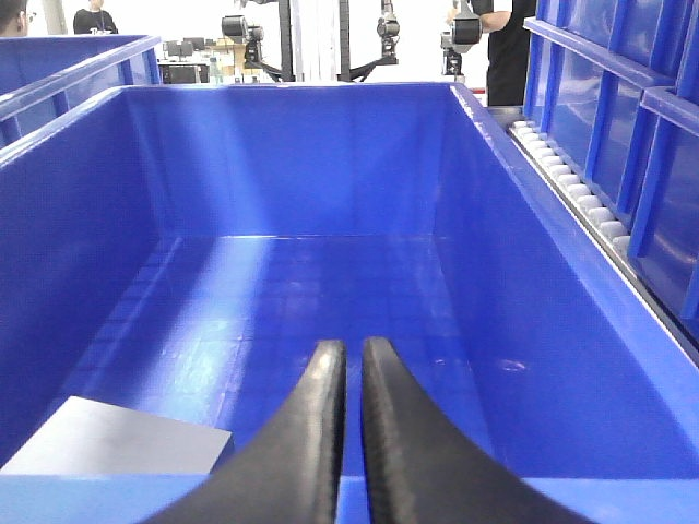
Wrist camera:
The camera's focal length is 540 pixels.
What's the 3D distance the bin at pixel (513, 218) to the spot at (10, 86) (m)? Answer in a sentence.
The estimated distance from the spot at (10, 86) to the bin at pixel (513, 218) is 0.941 m.

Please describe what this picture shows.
Two dark gripper fingers extend over a large blue bin that is empty apart from a flat, pale grey object in its near left corner, with more blue bins at the sides and people and equipment in the background.

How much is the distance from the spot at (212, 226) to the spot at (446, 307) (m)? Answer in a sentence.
Taking depth into account, the spot at (212, 226) and the spot at (446, 307) are 0.282 m apart.

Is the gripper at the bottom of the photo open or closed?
Nearly closed

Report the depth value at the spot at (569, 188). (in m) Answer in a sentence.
The camera's distance to the spot at (569, 188) comes out to 0.736 m.

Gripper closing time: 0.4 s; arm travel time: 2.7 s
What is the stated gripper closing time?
The stated gripper closing time is 0.4 s.

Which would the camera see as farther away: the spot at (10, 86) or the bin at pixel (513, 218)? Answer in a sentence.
Of the spot at (10, 86) and the bin at pixel (513, 218), the more remote from the camera is the spot at (10, 86).

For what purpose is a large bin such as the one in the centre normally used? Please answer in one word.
Storage

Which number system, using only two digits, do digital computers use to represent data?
The binary system

